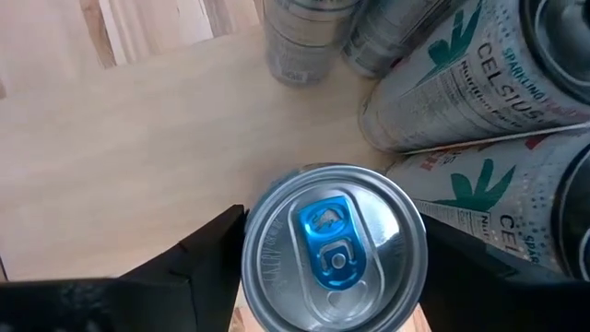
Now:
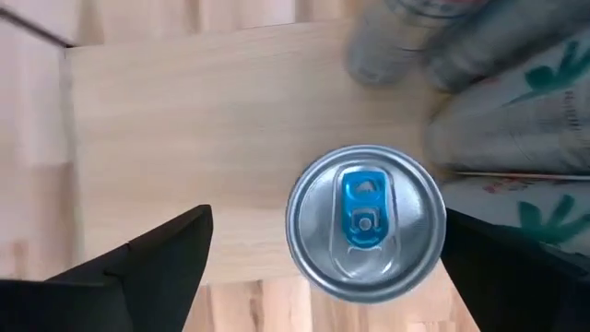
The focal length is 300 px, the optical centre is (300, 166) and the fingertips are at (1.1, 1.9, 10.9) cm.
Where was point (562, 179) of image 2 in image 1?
[484, 143]
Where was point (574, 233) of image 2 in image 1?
[499, 197]
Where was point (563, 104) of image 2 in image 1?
[463, 74]
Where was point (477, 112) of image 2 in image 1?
[400, 94]
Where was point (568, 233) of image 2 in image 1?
[494, 198]
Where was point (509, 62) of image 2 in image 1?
[417, 39]
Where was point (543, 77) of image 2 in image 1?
[442, 51]
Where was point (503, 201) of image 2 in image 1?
[439, 176]
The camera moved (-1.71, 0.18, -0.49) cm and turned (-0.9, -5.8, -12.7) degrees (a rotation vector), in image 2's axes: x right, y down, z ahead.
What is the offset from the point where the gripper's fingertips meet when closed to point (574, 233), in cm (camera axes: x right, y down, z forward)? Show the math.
Same point in image 1: (499, 197)
Lens distortion: small
With the camera's turn undone = (499, 197) rotated by (0.9, 5.8, 12.7) degrees = (533, 244)
Parallax in x = 533 - 574 = -41 px
Pixels from centre = 533 - 300 = 233 px
Depth = (focal length · move right - pixels from centre · move ahead) / parallax = (300 · (-1.71) - 233 · (-0.49)) / (-41) = (-513 - (-114.17)) / (-41) = -398.83 / (-41) = 9.7 cm
Right of the camera = (x - centre x) · depth / focal length = (574 - 300) · 9.7 / 300 = 8.9 cm
Down from the camera = (y - centre y) · depth / focal length = (233 - 166) · 9.7 / 300 = 2.2 cm
Offset = (right, down, depth) - fingertips = (8.9, 2.2, 9.7) - (1.1, 1.9, 10.9) = (7.8, 0.3, -1.2) cm
Between the fingers? no
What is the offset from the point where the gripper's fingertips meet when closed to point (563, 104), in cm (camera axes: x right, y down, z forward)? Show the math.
Same point in image 1: (463, 74)
Lens distortion: small
With the camera's turn undone = (463, 74) rotated by (0.9, 5.8, 12.7) degrees = (524, 107)
Parallax in x = 524 - 563 = -39 px
Pixels from centre = 524 - 300 = 224 px
Depth = (focal length · move right - pixels from centre · move ahead) / parallax = (300 · (-1.71) - 224 · (-0.49)) / (-39) = (-513 - (-109.76)) / (-39) = -403.24 / (-39) = 10.3 cm
Right of the camera ≈ 9.2 cm
Down from the camera ≈ -2.1 cm
Offset = (right, down, depth) - fingertips = (9.2, -2.1, 10.3) - (1.1, 1.9, 10.9) = (8.1, -4.0, -0.6) cm
Between the fingers? no
